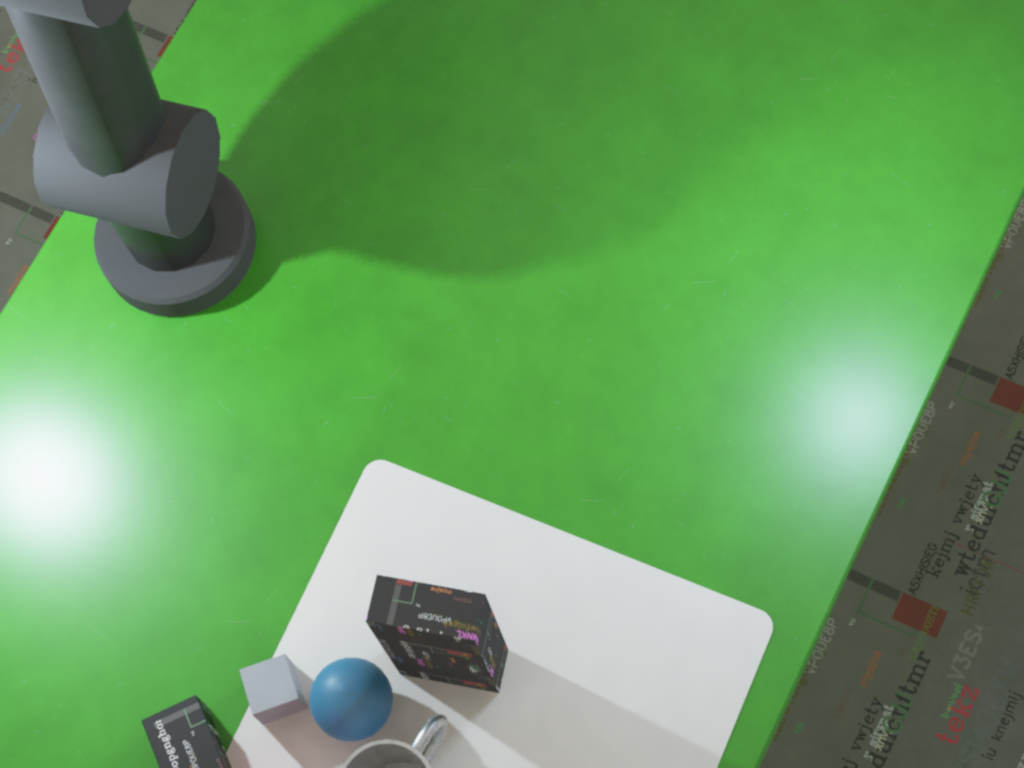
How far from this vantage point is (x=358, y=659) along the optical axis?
5.233ft

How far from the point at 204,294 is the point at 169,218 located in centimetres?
15.1

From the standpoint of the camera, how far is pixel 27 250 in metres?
2.79

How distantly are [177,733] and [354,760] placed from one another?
0.16m

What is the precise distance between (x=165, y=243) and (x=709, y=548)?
0.53 metres

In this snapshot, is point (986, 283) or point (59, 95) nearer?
point (59, 95)

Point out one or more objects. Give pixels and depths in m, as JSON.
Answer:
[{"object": "ball", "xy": [351, 699], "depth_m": 1.566}, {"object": "block", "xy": [273, 689], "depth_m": 1.603}]

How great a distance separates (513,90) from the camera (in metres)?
1.83

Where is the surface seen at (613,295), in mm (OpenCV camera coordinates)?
(88, -77, 1742)

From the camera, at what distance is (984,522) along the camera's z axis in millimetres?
2510

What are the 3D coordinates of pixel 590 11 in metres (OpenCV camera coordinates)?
(0.072, -0.343, 1.848)

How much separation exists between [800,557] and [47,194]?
0.68 meters

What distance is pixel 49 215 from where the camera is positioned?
110.29 inches

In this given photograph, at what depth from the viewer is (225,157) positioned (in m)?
1.83

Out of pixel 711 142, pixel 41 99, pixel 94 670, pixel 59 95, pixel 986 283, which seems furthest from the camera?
pixel 41 99

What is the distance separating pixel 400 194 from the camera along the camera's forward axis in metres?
1.80

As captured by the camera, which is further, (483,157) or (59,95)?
(483,157)

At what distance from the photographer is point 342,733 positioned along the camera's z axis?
5.170 ft
